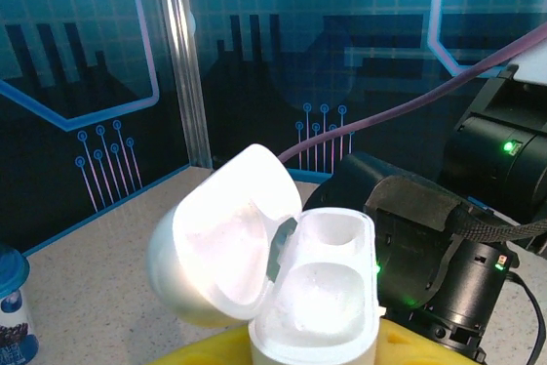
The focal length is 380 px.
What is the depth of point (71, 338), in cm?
39.6
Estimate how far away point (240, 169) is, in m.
0.083
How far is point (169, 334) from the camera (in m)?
0.400
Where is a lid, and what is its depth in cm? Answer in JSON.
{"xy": [215, 247], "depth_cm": 6.0}
